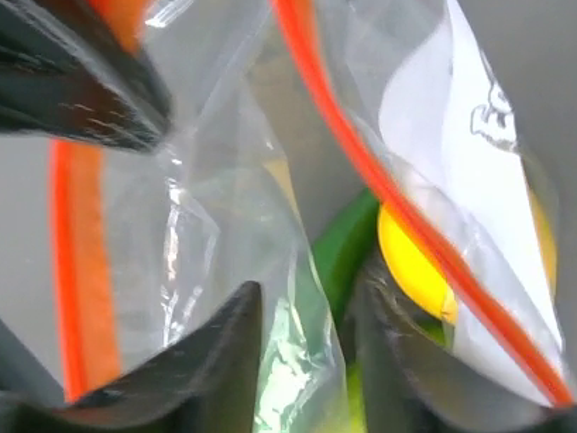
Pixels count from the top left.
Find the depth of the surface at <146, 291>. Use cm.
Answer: 28.3
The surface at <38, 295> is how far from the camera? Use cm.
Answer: 29.5
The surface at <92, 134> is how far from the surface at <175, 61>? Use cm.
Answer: 16.0
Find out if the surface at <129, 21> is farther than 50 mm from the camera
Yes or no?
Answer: Yes.
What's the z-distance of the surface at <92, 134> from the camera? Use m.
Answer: 0.133
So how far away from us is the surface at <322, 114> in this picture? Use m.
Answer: 0.274
